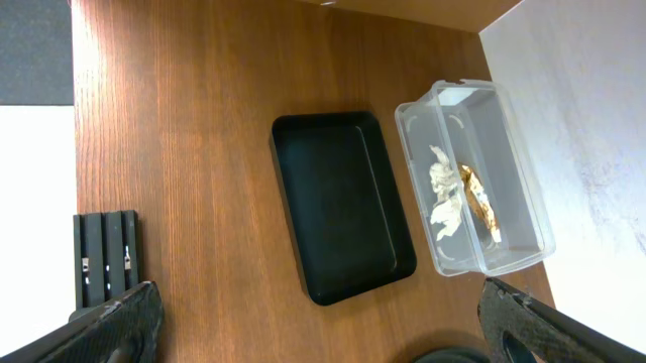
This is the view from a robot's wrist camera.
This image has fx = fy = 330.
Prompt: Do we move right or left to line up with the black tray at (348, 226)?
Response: right

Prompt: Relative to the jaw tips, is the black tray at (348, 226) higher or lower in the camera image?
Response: higher

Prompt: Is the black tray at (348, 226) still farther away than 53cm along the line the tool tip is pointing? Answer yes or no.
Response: no

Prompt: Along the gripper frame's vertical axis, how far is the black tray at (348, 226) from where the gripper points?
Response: 21.4cm down

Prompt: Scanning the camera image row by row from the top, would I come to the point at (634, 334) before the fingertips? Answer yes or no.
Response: no

